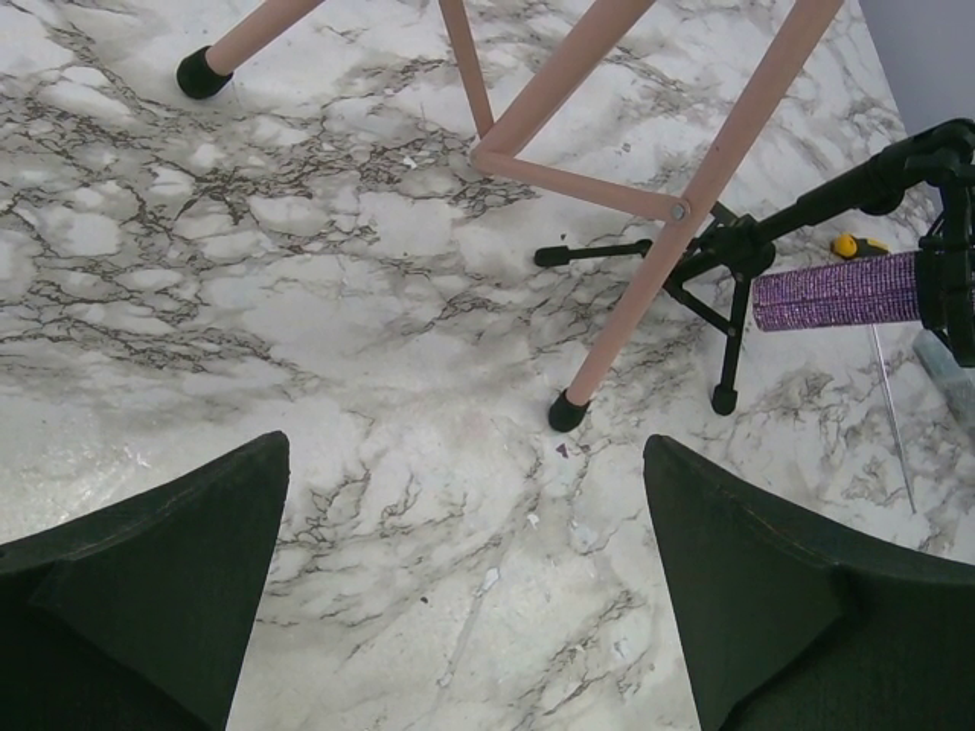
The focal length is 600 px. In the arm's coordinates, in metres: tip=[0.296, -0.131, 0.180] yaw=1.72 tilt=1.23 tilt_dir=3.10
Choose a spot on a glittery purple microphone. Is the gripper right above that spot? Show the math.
Glittery purple microphone: pixel (872, 290)
Spot straight below the gripper: (317, 504)
Error right in the picture ≈ 0.248 m
Error up in the picture ≈ 0.109 m
Picture right, in the arm's axes = (cos(yaw), sin(yaw)) = (cos(1.72), sin(1.72)) = (-0.149, 0.989)
Picture up, in the arm's axes = (-sin(yaw), cos(yaw)) = (-0.989, -0.149)
Move = error right × picture right + error up × picture up = 0.248 × (-0.149, 0.989) + 0.109 × (-0.989, -0.149) = (-0.145, 0.229) m
Goal = tip + move = (0.296, -0.131) + (-0.145, 0.229) = (0.151, 0.098) m
Length of the move = √((-0.145)² + 0.229²) = 0.271 m
Lined up (within 0.02 m)? 0.271 ≥ 0.02, so no
